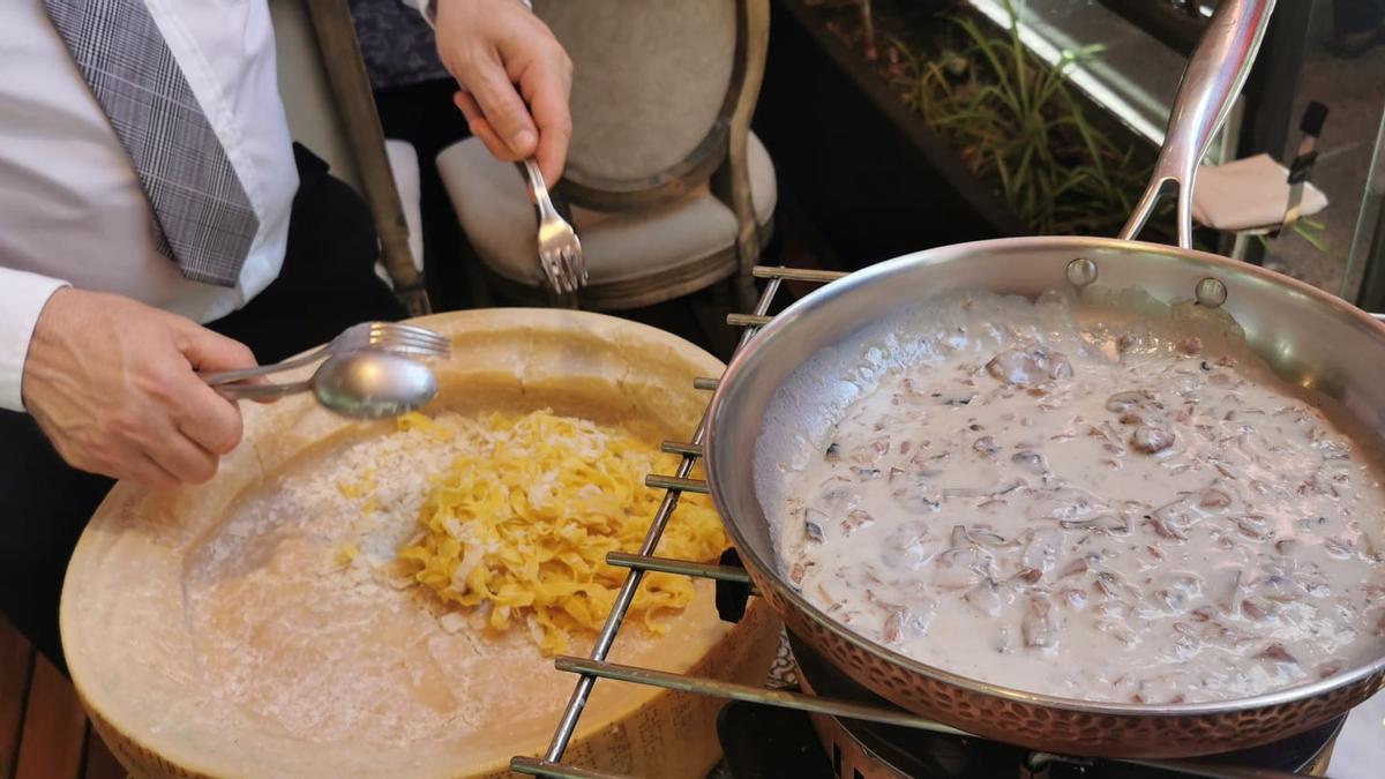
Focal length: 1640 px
In the depth comparison of the metal serving spoon and the white napkin, the closer one is the metal serving spoon.
The metal serving spoon has a width of 37 millimeters.
The yellow tagliatelle pasta has a width of 182 millimeters.
From where the picture was taken, the metal support rod at [636, 574] is about 771 millimeters away.
